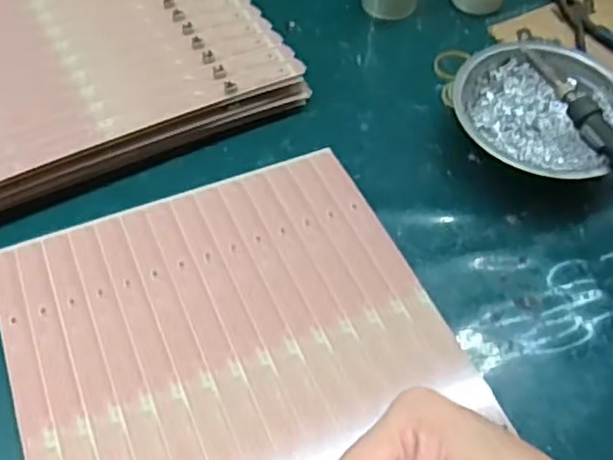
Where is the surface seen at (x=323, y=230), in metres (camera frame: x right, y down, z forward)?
(0.010, 0.000, 0.446)

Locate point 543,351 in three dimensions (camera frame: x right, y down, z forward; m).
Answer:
(0.140, 0.072, 0.413)

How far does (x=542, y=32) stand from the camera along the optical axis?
0.569 metres

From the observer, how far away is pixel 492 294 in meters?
0.436

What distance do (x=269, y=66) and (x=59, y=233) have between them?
0.187 meters

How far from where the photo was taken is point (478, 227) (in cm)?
46.4

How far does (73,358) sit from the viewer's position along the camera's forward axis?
15.19 inches

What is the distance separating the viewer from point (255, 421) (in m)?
0.368

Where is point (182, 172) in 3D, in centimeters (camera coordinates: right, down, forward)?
(-8.8, -4.0, 48.1)

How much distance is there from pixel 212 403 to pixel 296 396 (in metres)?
0.046

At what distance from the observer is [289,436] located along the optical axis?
1.186 feet

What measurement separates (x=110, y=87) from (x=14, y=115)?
6.6 cm

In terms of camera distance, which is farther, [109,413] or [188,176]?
[188,176]

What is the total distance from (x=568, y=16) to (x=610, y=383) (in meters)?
0.310

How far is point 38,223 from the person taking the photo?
1.486ft

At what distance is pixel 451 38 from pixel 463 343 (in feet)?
0.914

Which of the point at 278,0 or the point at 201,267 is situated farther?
the point at 278,0

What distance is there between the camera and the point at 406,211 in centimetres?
46.6

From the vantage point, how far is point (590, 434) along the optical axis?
38.7 centimetres

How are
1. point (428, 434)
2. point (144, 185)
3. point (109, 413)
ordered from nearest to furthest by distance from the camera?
1. point (428, 434)
2. point (109, 413)
3. point (144, 185)

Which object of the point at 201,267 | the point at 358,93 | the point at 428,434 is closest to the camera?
the point at 428,434

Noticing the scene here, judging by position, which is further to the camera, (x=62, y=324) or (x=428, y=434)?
(x=62, y=324)

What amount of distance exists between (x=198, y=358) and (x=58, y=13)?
29.2 centimetres
